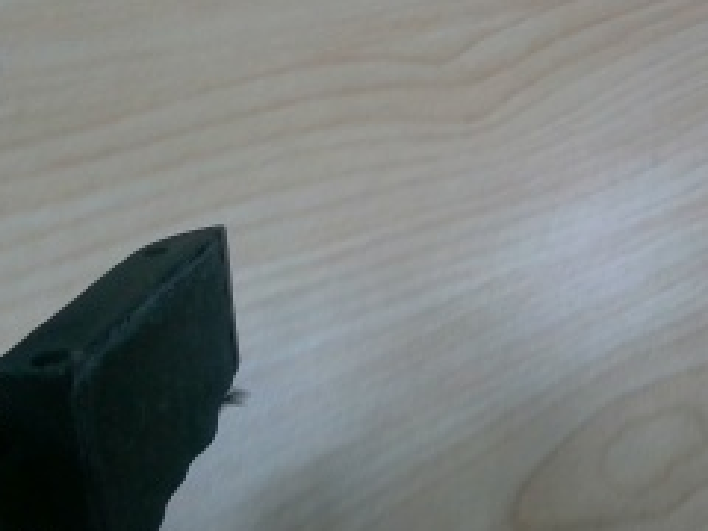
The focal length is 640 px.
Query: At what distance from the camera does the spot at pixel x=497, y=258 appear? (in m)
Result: Roughly 0.146 m from the viewpoint.
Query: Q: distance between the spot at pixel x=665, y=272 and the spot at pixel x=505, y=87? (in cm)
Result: Close to 7.1 cm.
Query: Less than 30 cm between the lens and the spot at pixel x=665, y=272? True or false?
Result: True.
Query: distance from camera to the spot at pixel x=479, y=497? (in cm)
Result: 11.6 cm or so.
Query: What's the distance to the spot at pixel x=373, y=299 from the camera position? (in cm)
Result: I'd estimate 14.1 cm.
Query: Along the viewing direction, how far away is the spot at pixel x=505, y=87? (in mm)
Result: I'd say 179 mm.
